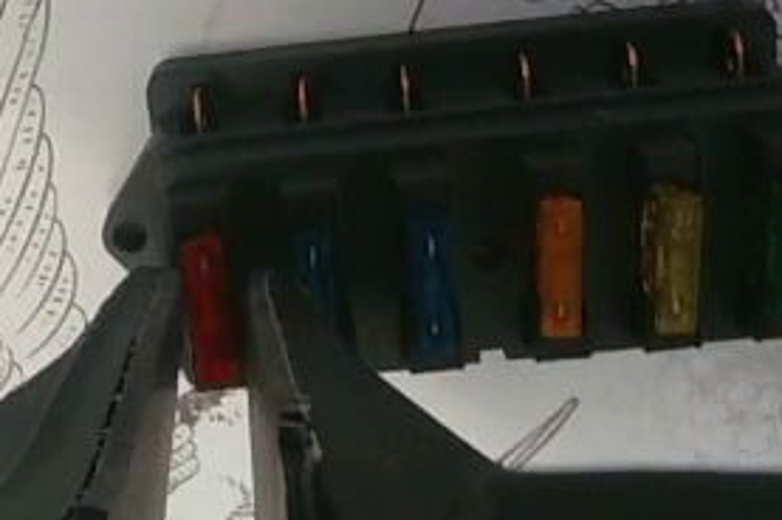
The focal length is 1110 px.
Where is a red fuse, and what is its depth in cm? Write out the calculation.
Position in the image: (204, 255)
Edges: (202, 236), (217, 388)
Apparent size = √((217 − 202)² + (388 − 236)²) = 153 px
Real size ≈ 2.2 cm
Depth = focal length × real size / apparent size = 1110 × 2.2 / 153 = 16.0 cm
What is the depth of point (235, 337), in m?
0.16
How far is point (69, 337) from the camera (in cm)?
19.3
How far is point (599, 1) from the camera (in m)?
0.17
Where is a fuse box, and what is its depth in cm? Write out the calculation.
Position in the image: (574, 185)
Edges: (456, 28), (487, 351)
Apparent size = √((487 − 456)² + (351 − 28)²) = 324 px
Real size ≈ 4.7 cm
Depth = focal length × real size / apparent size = 1110 × 4.7 / 324 = 16.1 cm
